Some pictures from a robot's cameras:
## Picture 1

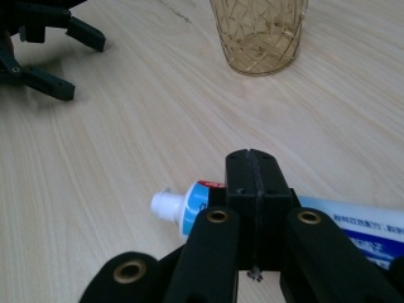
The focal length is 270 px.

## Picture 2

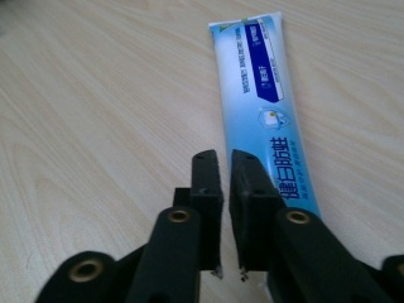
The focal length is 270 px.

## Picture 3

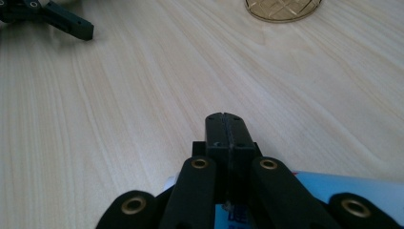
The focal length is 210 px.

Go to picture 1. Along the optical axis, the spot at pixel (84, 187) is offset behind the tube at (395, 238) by 9.8 cm.
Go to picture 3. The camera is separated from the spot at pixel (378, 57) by 14.7 cm.
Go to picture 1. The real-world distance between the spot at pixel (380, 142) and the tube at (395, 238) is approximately 7.9 cm.
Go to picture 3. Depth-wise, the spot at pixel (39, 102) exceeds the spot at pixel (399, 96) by 6.0 cm.
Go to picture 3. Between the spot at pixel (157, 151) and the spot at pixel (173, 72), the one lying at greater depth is the spot at pixel (173, 72).
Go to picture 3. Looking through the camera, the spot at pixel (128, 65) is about 19.3 cm away.
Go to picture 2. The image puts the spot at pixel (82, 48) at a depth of 25.0 cm.
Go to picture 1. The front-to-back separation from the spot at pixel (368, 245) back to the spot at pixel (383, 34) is 11.2 cm.
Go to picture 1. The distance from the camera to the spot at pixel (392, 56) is 21.9 cm.
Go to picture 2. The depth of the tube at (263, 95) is 15.4 cm.
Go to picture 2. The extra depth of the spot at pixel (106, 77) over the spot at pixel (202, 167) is 12.9 cm.
